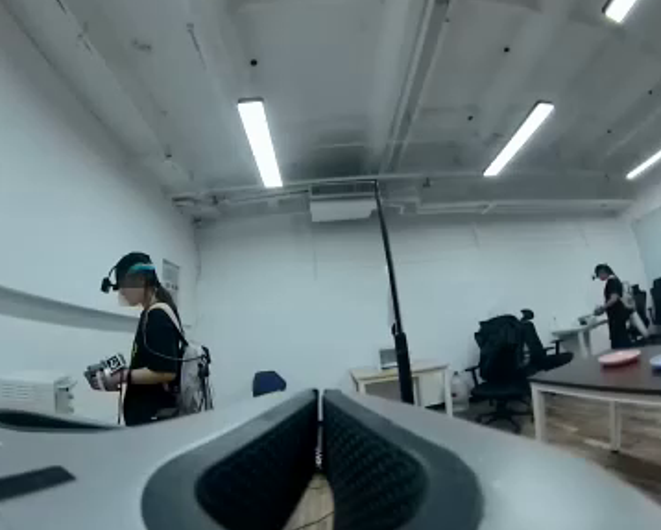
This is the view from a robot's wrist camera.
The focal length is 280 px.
How far does the camera sit from the spot at 109,314?
A. 1.6 ft B. 7.2 ft C. 0.7 ft D. 3.3 ft
Answer: B
How far does the camera sit from the spot at 425,58?
A. 32.3 ft B. 6.9 ft C. 3.2 ft D. 15.0 ft
Answer: B
How far does the camera sit from the spot at 205,115?
A. 4.7 ft B. 8.2 ft C. 14.4 ft
Answer: B
How far does the camera sit from the spot at 198,229?
A. 1.5 ft B. 13.5 ft C. 6.6 ft D. 3.2 ft
Answer: B
How far does the camera sit from the spot at 538,89?
A. 8.8 ft B. 16.1 ft
Answer: A
How far does the camera sit from the spot at 436,78?
A. 13.6 ft B. 8.6 ft
Answer: B
